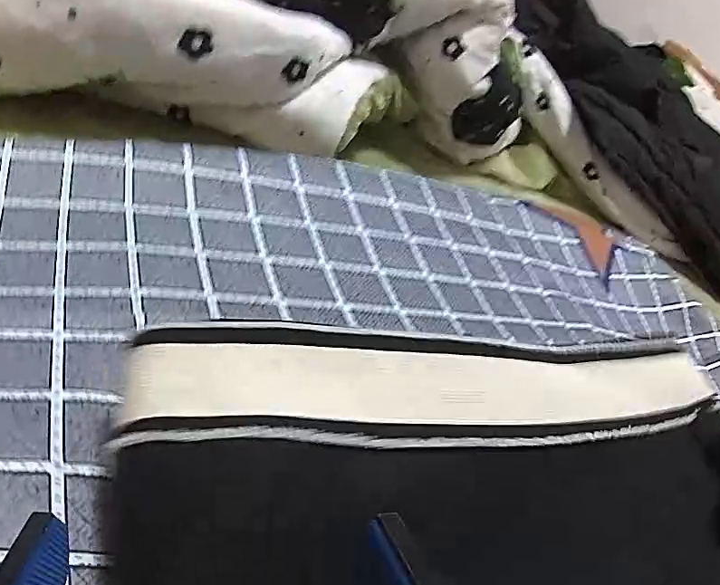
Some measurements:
Operator: depth from camera for point [648, 148]
Tell me briefly.
Robot: Roughly 75.8 centimeters.
Operator: How long would a straight line from point [550, 331] to the black garment at pixel [650, 132] be? Tell me briefly.
Robot: 54.5 centimeters
Operator: Report the depth value at the cream waistband at pixel [406, 390]. Tell me briefly.
Robot: Maybe 22.7 centimeters.
Operator: Compare the black garment at pixel [650, 132] with point [550, 331]: which one is closer to the camera? Tell me briefly.
Robot: Point [550, 331] is in front.
Operator: please estimate depth for point [397, 342]
Tell me briefly.
Robot: 24.4 centimeters.
Operator: Tell me which of point [255, 15] and point [268, 269] is more distant from the lens. Tell me briefly.
Robot: I think point [255, 15].
Operator: the depth at point [229, 273]? Tell me briefly.
Robot: Estimated at 33.1 centimeters.
